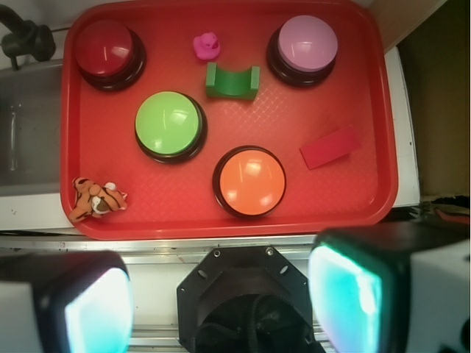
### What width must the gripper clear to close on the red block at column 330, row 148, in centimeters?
Somewhere near 3cm.

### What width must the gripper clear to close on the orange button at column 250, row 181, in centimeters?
Somewhere near 8cm.

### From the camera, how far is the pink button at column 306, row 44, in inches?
Approximately 10in.

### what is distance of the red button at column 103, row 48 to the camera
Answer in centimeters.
It's 26cm away.

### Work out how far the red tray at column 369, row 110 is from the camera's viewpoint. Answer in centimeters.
It's 30cm away.

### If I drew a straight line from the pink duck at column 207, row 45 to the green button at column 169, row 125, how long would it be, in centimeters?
11cm

